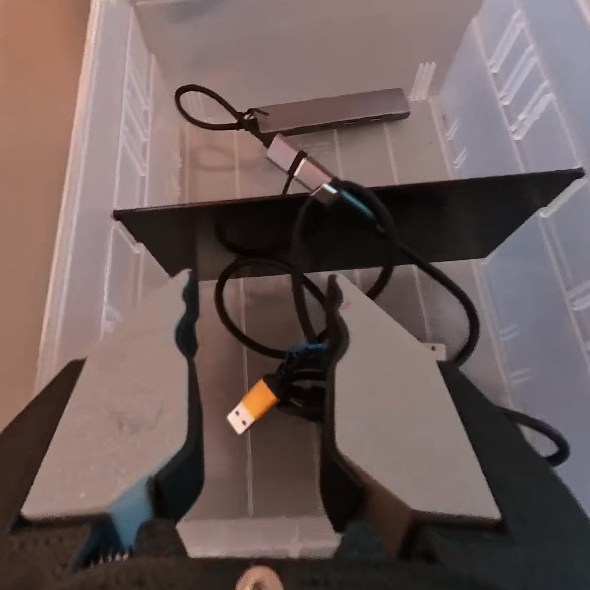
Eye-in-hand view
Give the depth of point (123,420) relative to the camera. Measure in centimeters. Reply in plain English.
It's about 7 centimeters away.
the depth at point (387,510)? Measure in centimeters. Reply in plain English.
Around 7 centimeters.
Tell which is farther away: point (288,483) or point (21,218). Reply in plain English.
Probably point (21,218).
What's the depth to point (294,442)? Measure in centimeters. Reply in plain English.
21 centimeters or so.
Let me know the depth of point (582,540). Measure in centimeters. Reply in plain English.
Point (582,540) sits about 6 centimeters away.
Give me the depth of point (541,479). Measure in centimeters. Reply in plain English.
Close to 7 centimeters.
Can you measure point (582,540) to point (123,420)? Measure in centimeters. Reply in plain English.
~8 centimeters
